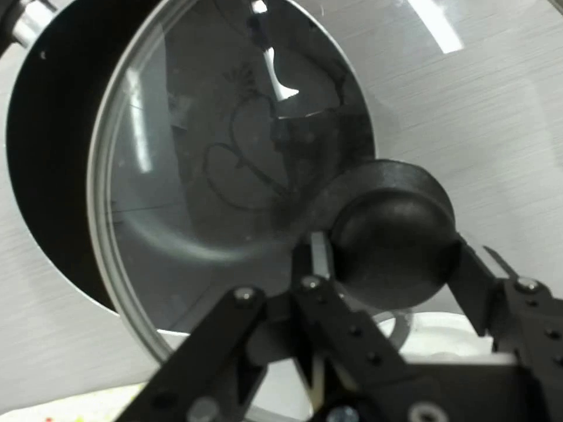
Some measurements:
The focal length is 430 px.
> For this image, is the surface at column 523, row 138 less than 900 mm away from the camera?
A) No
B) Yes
B) Yes
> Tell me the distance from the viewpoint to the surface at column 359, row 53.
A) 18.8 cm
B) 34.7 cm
B) 34.7 cm
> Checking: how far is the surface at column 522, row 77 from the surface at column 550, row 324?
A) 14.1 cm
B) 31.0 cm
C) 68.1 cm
B) 31.0 cm
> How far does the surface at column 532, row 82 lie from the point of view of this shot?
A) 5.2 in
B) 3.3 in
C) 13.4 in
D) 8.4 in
C) 13.4 in
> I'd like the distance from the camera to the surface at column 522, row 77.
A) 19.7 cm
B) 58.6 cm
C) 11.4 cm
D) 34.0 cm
D) 34.0 cm
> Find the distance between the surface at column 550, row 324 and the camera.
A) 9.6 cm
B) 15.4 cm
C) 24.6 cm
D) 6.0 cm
A) 9.6 cm
